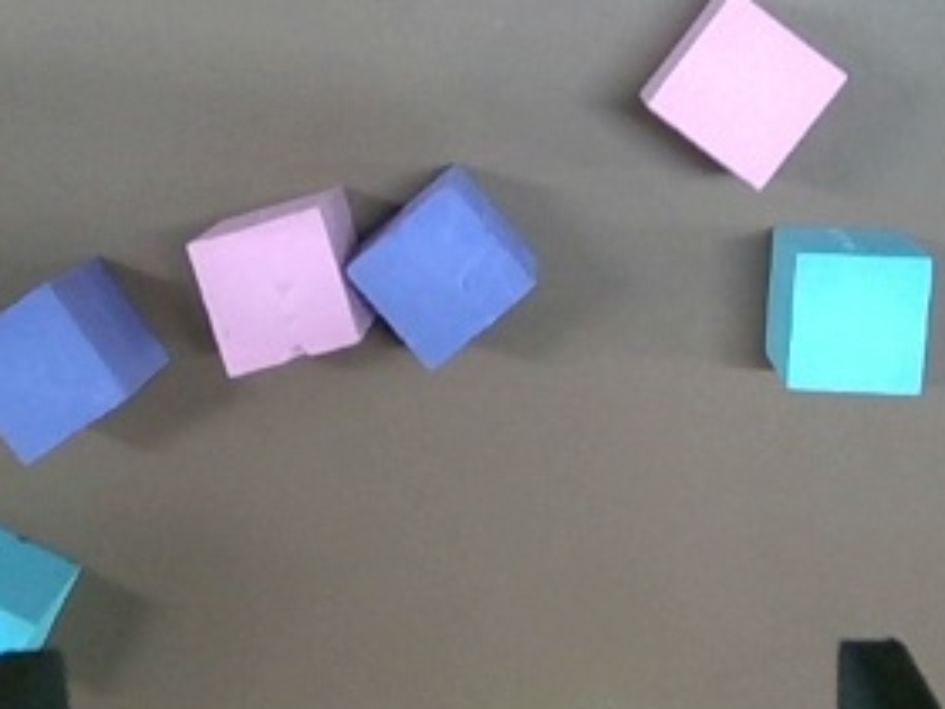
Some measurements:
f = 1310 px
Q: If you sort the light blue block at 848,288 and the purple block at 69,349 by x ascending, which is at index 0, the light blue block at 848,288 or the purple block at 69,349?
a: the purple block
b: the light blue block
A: a
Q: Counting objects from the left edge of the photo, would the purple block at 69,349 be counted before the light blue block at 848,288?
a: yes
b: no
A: a
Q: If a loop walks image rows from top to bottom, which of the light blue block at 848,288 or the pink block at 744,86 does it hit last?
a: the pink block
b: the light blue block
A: b
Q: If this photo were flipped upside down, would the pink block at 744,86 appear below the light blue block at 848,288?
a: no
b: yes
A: b
